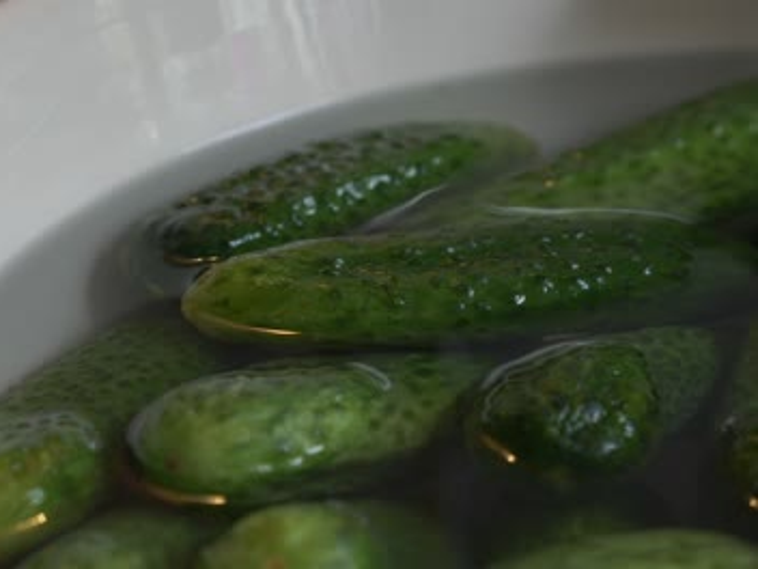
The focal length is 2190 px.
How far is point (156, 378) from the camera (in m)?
0.414
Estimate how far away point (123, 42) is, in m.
0.488
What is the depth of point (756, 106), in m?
0.484
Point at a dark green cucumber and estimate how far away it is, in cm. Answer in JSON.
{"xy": [468, 281], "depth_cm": 42.2}
